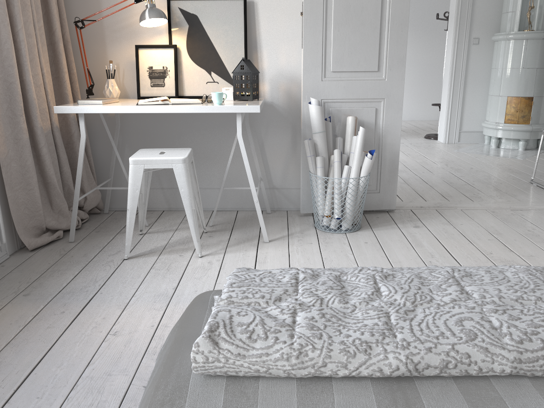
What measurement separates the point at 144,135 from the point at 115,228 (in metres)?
0.68

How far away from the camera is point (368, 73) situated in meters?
2.98

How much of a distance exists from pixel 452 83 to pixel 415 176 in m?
2.28

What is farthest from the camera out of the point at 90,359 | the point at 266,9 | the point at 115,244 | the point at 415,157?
the point at 415,157

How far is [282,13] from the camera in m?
2.97

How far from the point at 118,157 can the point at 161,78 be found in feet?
1.88

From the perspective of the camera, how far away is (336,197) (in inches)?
112

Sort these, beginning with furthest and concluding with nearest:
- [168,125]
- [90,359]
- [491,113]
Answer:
1. [491,113]
2. [168,125]
3. [90,359]

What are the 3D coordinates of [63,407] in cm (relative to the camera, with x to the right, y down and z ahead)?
(-62, 61, 140)

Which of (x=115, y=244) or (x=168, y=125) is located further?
(x=168, y=125)

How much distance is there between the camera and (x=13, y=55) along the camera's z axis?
92.8 inches

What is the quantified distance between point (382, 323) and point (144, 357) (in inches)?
46.1

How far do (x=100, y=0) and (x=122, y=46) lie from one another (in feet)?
0.97

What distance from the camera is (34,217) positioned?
263 centimetres

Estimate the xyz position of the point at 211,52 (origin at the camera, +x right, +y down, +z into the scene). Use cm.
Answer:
(-38, -95, 298)

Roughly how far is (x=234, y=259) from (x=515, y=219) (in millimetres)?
1908

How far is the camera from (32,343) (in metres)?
1.72

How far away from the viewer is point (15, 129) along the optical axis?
244 cm

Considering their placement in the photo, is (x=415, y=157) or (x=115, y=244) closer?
(x=115, y=244)

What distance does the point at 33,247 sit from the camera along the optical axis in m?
2.59

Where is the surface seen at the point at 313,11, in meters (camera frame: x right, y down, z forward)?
(0.25, -1.14, 2.82)

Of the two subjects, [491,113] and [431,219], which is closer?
[431,219]

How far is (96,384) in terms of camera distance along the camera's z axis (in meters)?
1.50
